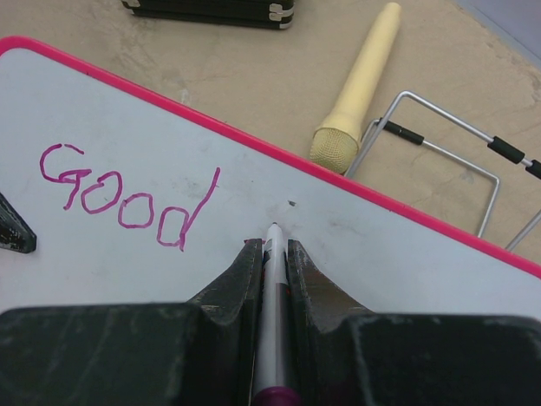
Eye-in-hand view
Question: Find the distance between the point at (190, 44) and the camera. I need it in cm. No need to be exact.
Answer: 41 cm

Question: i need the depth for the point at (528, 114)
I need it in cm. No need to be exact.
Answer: 38 cm

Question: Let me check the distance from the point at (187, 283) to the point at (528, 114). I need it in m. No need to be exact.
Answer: 0.42 m

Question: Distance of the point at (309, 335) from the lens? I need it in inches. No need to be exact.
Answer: 3 in

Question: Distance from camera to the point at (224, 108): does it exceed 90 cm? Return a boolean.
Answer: False

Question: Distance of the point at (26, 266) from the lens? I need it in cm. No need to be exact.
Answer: 22 cm

